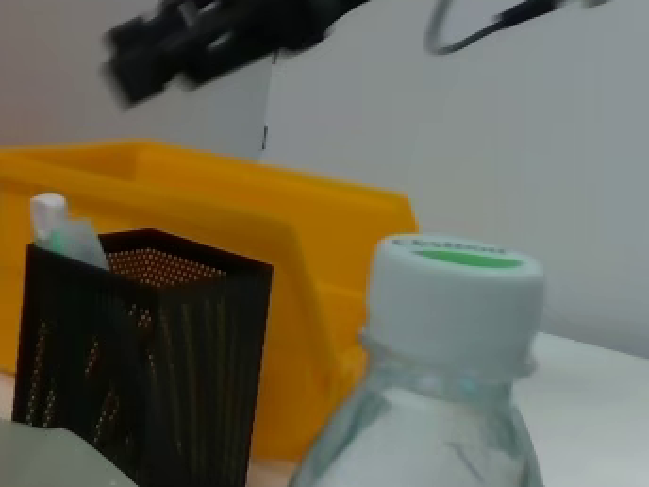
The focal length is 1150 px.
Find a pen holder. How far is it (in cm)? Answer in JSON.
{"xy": [138, 353], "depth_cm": 42.6}
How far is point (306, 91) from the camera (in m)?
0.927
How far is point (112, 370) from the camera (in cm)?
43.4
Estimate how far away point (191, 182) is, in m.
0.685
